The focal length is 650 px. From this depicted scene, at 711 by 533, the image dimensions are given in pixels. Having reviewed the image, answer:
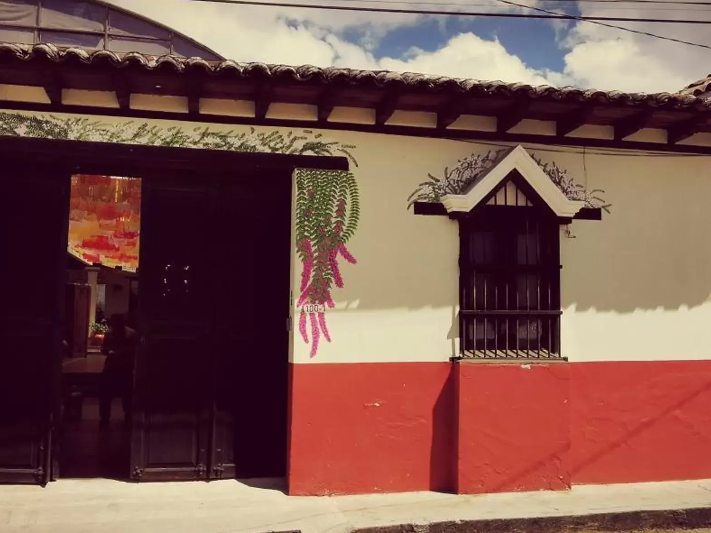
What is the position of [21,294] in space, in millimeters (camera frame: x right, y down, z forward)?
(-3056, 259, 5868)

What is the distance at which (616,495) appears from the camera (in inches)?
237

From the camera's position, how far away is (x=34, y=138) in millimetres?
5518

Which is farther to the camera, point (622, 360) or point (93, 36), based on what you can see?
point (93, 36)

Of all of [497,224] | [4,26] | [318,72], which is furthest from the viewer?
[4,26]

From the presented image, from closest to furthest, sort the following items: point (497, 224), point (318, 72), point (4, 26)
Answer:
point (318, 72), point (497, 224), point (4, 26)

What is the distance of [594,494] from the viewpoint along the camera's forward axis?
238 inches

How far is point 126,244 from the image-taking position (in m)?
9.88

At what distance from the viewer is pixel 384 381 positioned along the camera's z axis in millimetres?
5965

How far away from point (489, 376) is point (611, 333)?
145cm

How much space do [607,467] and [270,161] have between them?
4398 millimetres

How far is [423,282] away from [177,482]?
9.84 feet

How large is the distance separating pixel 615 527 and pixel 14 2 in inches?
470

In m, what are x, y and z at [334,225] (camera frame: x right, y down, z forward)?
(-0.19, -0.38, 5.98)

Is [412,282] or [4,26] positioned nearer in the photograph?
[412,282]

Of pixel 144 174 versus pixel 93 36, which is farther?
pixel 93 36

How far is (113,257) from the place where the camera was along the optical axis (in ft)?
32.5

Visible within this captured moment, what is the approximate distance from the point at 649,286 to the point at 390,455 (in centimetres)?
313

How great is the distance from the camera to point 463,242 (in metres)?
6.22

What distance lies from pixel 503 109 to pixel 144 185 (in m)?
3.44

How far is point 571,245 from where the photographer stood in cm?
645

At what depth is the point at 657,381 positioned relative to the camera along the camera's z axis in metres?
6.56

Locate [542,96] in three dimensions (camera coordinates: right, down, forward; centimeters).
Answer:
(161, -148, 572)
